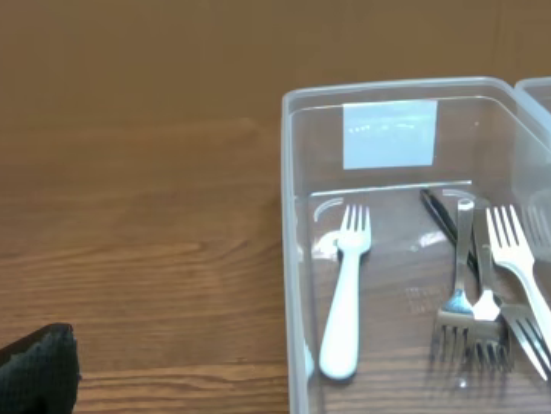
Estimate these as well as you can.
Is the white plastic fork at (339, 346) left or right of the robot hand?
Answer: right
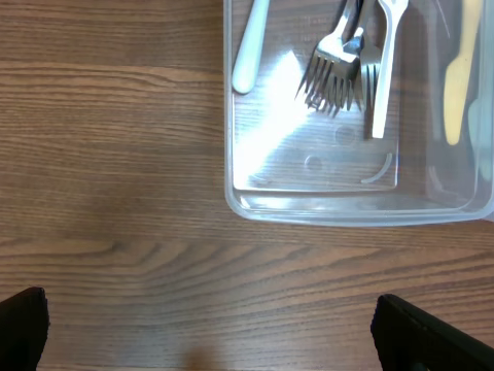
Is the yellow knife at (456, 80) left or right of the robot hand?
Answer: right
